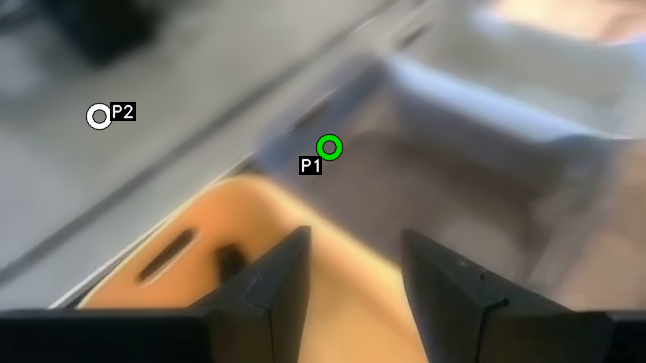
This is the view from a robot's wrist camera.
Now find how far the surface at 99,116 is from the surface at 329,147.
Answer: about 2125 millimetres
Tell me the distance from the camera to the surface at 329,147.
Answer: about 321 millimetres
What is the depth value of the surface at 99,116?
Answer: about 1922 millimetres
